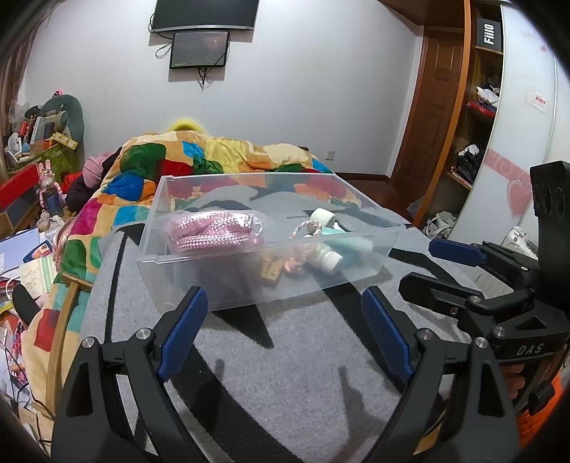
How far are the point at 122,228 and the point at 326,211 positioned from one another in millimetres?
301

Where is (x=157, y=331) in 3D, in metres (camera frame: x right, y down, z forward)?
(-0.051, 0.040, 0.070)

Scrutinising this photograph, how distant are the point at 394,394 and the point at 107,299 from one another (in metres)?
0.280

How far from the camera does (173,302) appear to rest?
155mm

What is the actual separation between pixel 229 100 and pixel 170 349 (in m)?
1.717

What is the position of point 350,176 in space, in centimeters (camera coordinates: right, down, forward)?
(69.3, -58.1, 222.2)

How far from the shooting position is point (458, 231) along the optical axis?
3.437 ft

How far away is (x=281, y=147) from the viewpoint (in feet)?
2.943

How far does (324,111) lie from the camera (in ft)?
5.565

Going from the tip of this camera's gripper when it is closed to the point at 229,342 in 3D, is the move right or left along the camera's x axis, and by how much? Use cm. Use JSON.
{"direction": "left", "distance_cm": 4.5}

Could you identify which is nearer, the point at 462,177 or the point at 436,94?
the point at 462,177

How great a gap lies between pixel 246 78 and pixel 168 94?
1.934ft

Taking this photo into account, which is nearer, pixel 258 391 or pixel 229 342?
pixel 258 391

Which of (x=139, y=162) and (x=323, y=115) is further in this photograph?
(x=323, y=115)

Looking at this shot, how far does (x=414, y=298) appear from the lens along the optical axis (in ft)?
0.356

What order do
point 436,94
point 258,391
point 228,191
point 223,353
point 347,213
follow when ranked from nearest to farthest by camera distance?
point 258,391 < point 223,353 < point 228,191 < point 347,213 < point 436,94

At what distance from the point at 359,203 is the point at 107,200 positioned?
0.604 metres

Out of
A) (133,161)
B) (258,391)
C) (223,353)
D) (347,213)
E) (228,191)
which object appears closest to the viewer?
(258,391)

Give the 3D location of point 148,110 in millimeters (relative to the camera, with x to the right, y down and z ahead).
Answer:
(-1002, -872, 1190)

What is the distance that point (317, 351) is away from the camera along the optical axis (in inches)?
6.39

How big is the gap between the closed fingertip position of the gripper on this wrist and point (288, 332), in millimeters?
71

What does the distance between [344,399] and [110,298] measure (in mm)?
232

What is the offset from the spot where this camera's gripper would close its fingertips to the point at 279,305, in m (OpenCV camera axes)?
(-0.006, 0.037, 0.070)

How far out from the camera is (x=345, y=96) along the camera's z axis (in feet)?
5.428

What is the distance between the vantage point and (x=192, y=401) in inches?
4.32

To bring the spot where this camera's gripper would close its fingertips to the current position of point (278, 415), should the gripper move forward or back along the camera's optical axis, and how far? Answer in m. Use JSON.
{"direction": "back", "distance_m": 0.018}

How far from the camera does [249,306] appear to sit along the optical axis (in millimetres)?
195
